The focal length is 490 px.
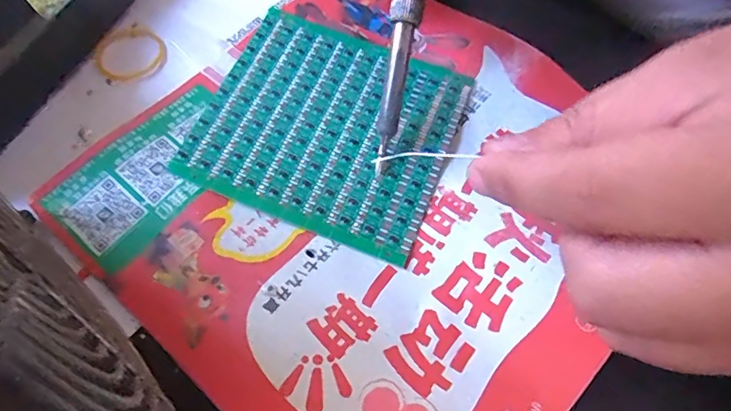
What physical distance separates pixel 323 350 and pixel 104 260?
8.9 cm

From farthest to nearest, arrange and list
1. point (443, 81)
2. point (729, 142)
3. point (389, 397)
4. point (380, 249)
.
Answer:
1. point (443, 81)
2. point (380, 249)
3. point (389, 397)
4. point (729, 142)

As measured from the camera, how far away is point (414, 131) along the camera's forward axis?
0.676 feet

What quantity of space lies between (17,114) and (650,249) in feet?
0.773

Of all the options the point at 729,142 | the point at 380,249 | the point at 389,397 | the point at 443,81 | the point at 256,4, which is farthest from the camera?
the point at 256,4

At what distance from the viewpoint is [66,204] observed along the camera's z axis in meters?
0.186

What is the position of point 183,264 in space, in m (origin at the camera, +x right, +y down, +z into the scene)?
(-0.068, 0.022, 0.179)

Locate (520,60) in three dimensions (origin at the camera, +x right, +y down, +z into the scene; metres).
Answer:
(0.070, -0.066, 0.224)

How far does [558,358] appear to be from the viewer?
0.168 m

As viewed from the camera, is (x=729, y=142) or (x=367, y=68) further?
(x=367, y=68)

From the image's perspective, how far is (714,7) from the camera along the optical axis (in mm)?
256

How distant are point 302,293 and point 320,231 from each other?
0.025 metres

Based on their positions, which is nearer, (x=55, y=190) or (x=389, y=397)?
(x=389, y=397)

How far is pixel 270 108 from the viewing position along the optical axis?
0.681 ft

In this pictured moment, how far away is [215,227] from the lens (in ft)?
0.608

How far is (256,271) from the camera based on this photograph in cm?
17.8

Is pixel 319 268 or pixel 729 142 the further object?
pixel 319 268

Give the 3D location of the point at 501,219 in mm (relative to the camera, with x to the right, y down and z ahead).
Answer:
(52, 5, 189)

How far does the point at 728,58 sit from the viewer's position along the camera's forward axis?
0.126 meters

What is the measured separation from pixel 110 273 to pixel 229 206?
0.049 meters

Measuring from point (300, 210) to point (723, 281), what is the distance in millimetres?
131

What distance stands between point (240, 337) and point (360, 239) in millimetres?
56

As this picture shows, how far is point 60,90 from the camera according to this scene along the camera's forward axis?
0.217 metres
